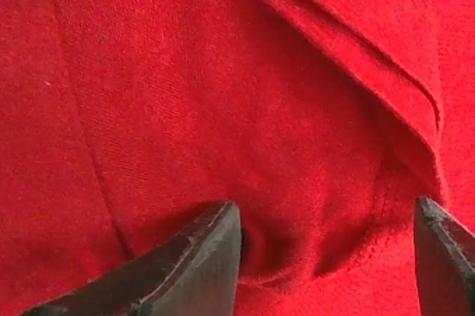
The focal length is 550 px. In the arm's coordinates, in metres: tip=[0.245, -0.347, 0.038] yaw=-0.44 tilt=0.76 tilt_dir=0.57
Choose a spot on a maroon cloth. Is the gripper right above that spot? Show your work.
Maroon cloth: pixel (141, 17)
Spot straight below the gripper: (305, 200)
Gap right in the picture ≈ -0.042 m
Gap up in the picture ≈ 0.053 m
Picture right, in the arm's axes = (cos(yaw), sin(yaw)) = (cos(-0.44), sin(-0.44)) = (0.905, -0.426)
Picture up, in the arm's axes = (-sin(yaw), cos(yaw)) = (0.426, 0.905)
Move = gap right × picture right + gap up × picture up = -0.042 × (0.905, -0.426) + 0.053 × (0.426, 0.905) = (-0.015, 0.066) m
New position = tip + move = (0.245, -0.347) + (-0.015, 0.066) = (0.230, -0.281) m
Distance to move = √((-0.015)² + 0.066²) = 0.068 m
Lined up (within 0.02 m)? 0.068 ≥ 0.02, so no
